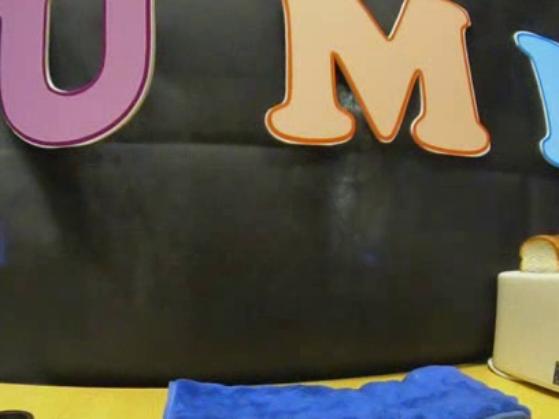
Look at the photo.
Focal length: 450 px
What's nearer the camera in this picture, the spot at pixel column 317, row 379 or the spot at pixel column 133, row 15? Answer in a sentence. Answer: Looking at the spot at pixel column 317, row 379 and the spot at pixel column 133, row 15, the camera sits closer to the spot at pixel column 133, row 15.
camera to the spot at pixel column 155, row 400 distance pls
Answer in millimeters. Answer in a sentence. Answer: The range from the camera to the spot at pixel column 155, row 400 is 449 millimetres.
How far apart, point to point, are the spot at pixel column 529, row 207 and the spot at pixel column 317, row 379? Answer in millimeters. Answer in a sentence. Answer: The distance from the spot at pixel column 529, row 207 to the spot at pixel column 317, row 379 is 419 millimetres.
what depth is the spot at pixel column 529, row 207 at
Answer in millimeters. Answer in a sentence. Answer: The distance from the camera to the spot at pixel column 529, row 207 is 586 millimetres.
